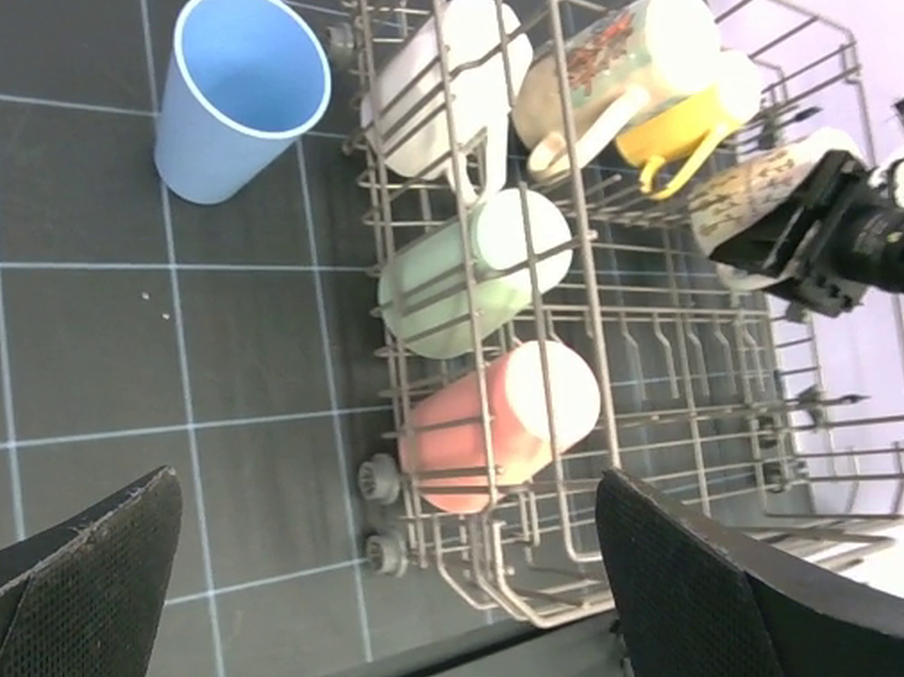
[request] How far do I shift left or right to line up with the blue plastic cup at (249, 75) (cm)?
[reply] Maybe 9.0 cm left.
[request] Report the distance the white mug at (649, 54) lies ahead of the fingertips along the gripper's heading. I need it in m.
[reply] 0.401 m.
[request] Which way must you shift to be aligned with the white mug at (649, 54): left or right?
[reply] Right.
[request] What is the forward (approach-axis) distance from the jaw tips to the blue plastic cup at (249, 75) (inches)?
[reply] Looks like 14.0 in.
